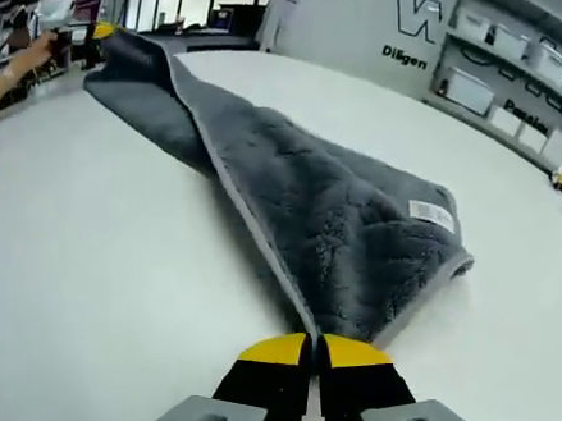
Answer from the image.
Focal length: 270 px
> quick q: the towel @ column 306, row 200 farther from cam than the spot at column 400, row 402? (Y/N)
Y
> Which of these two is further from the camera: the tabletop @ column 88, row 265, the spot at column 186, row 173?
spot at column 186, row 173
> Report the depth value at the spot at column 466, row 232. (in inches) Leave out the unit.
9.1
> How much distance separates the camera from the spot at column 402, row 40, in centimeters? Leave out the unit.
203.2
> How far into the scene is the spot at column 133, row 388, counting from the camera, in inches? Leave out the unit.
3.6
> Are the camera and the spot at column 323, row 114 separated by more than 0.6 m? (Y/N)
N
